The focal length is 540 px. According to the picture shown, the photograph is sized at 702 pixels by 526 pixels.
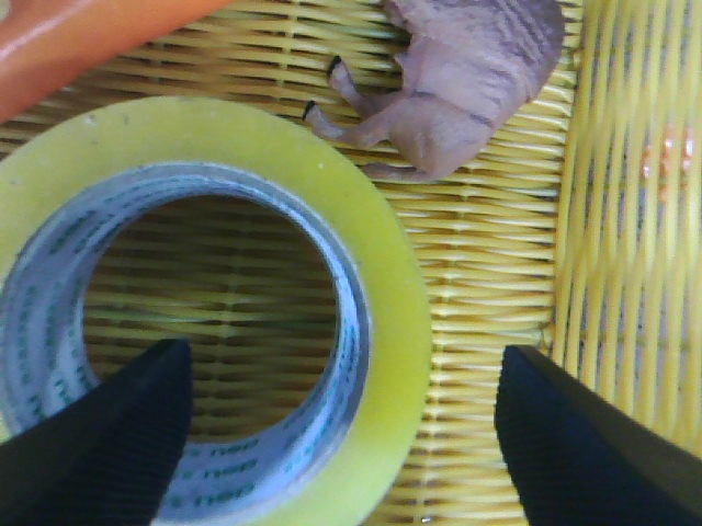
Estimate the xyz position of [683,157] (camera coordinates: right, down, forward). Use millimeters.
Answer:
(97, -27, 157)

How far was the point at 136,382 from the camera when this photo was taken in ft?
0.299

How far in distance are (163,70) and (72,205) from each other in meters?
0.063

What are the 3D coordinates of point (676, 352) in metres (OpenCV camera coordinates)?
(0.093, 0.029, 0.154)

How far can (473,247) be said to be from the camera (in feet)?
0.593

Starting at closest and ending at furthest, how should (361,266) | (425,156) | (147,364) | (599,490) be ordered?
(599,490) < (147,364) < (361,266) < (425,156)

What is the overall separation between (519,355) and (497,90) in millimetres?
85

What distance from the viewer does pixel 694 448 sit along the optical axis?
14.8 cm

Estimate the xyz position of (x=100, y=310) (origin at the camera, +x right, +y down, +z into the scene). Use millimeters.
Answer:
(-74, 18, 164)

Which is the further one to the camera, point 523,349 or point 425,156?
point 425,156

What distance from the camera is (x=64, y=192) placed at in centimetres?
12.0

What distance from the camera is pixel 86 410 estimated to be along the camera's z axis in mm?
82

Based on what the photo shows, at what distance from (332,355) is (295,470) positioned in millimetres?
37

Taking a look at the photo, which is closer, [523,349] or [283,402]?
[523,349]

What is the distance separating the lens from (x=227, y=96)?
170 mm

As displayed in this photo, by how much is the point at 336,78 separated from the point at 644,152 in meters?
0.098

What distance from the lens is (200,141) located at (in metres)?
0.124

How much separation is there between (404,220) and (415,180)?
14mm

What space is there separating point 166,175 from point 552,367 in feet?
0.300

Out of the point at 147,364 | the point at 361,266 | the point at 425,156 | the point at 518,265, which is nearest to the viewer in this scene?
the point at 147,364

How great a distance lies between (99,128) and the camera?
12.1cm

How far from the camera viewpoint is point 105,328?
0.164 meters

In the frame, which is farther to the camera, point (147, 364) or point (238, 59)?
point (238, 59)
